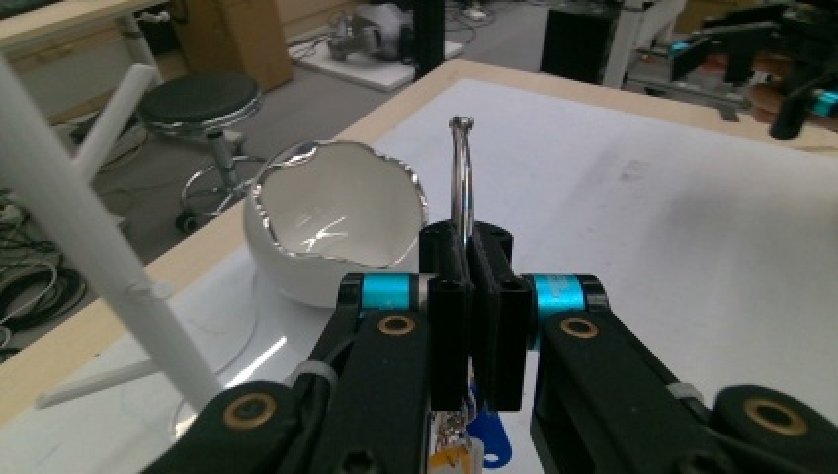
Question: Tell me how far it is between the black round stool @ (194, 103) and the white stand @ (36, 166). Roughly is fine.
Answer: Around 110 cm.

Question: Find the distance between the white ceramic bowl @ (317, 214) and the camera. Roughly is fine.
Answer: It's about 36 cm away.

